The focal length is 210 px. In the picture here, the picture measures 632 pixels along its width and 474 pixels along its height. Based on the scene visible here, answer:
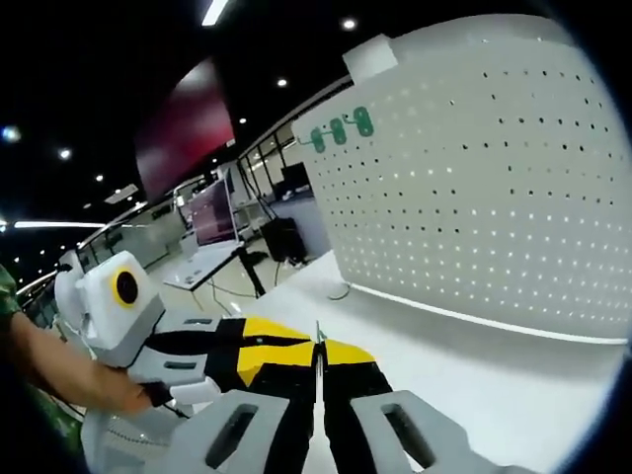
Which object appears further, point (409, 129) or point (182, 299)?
point (182, 299)

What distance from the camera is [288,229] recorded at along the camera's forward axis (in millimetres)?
2575

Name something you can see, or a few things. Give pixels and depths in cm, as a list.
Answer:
- plate [494, 188]: 16.3 cm

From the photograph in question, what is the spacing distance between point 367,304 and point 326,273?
0.640 feet

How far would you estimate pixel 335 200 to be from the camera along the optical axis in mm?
375

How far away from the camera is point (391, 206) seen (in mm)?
289

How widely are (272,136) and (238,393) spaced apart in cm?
559.8

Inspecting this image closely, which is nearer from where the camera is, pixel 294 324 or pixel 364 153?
pixel 364 153

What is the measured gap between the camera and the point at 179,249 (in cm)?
516.7

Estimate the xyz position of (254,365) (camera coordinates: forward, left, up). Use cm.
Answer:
(10.2, 3.8, -7.1)

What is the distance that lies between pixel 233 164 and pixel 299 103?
9.384ft

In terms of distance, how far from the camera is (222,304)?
7.795 ft

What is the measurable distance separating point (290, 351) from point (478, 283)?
0.883 feet

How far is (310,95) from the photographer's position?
340.8 centimetres

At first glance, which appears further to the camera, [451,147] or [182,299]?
[182,299]

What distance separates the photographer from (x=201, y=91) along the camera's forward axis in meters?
0.432

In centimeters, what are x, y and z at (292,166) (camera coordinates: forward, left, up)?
(281.9, 37.9, 110.7)

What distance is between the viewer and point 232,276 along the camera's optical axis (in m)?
3.148
